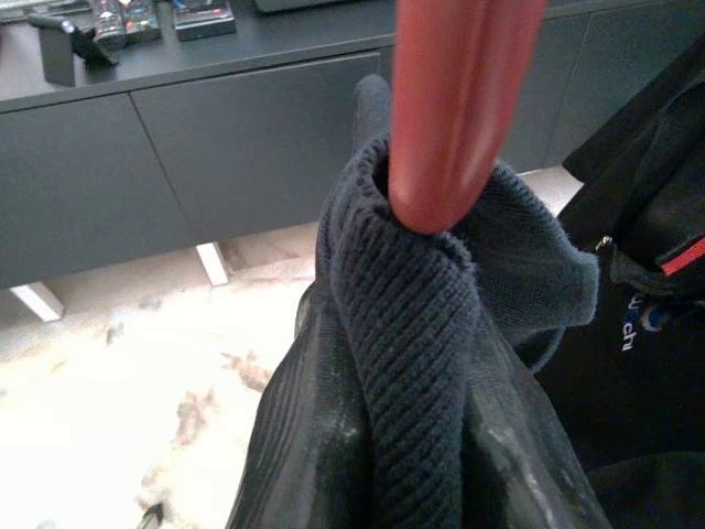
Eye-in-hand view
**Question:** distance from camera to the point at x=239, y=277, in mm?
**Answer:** 972 mm

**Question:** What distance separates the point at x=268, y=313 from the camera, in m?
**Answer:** 0.912 m

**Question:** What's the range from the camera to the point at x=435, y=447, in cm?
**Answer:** 5.5 cm

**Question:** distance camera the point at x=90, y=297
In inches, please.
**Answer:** 37.4 in

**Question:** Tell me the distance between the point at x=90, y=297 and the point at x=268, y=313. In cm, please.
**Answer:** 39.5 cm

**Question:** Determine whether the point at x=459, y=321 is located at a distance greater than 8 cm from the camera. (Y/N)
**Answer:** N

